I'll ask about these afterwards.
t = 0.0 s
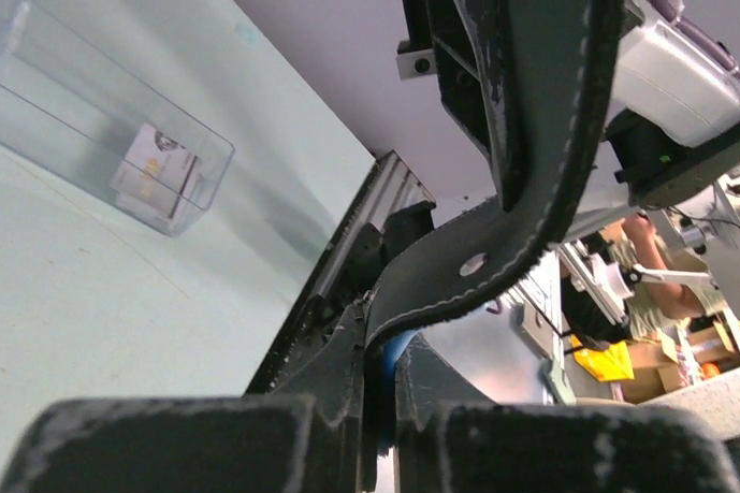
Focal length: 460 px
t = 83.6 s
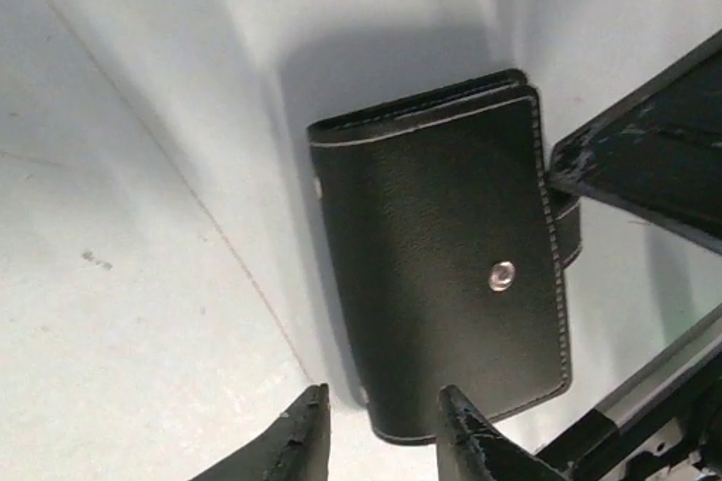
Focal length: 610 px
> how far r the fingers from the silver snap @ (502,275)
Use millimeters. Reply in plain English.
The silver snap @ (502,275) lies roughly 66 mm from the fingertips.
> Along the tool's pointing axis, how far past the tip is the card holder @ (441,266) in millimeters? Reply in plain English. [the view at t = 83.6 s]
Ignoring sideways offset, the card holder @ (441,266) is ahead of the fingertips along the gripper's axis by 48 mm.
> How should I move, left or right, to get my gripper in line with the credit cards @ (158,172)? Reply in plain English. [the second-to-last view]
To line up with the credit cards @ (158,172), the gripper must shift left.
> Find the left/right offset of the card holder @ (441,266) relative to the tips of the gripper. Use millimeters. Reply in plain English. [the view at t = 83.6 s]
Lining my fingers up with the card holder @ (441,266) takes a sideways move of 18 mm right.
